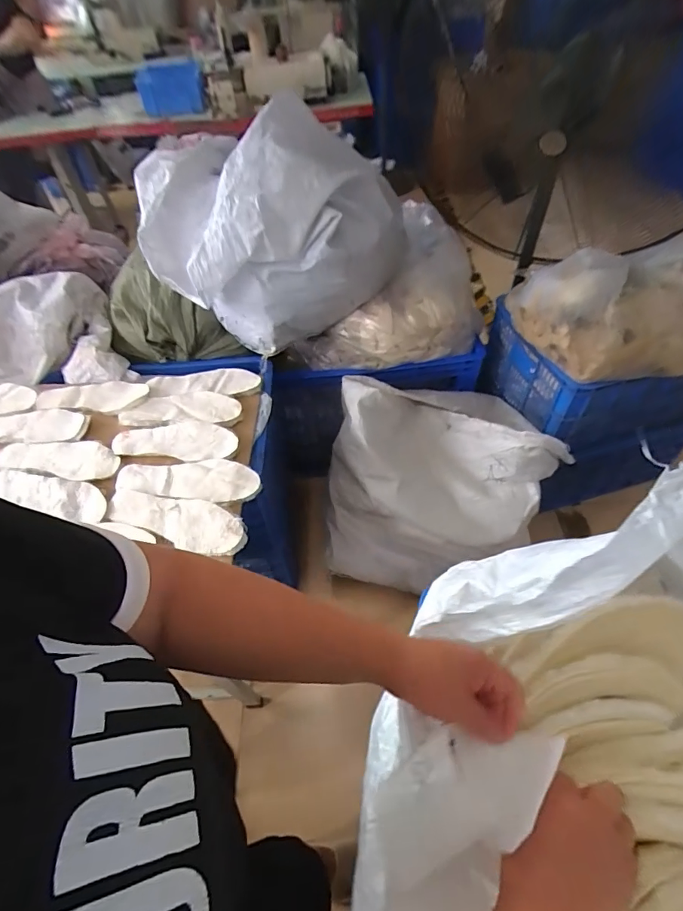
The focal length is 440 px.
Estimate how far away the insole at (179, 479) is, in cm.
88.1
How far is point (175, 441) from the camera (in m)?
0.929
